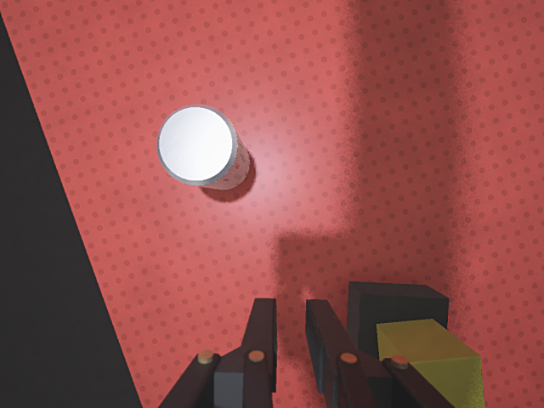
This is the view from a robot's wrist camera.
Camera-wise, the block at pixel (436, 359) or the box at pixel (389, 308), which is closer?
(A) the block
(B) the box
A
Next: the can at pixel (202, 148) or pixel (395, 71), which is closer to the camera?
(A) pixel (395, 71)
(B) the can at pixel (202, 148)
B
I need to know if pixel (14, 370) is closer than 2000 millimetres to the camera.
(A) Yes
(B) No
A
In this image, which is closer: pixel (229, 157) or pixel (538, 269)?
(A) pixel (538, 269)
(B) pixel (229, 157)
B
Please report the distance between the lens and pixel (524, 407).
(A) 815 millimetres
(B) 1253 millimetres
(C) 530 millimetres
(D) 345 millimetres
D
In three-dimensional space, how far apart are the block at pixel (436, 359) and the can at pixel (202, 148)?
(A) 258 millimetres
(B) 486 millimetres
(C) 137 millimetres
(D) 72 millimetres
A
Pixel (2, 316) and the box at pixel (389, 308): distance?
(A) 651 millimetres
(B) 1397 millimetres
B
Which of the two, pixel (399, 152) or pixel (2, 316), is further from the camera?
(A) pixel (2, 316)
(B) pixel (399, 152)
A
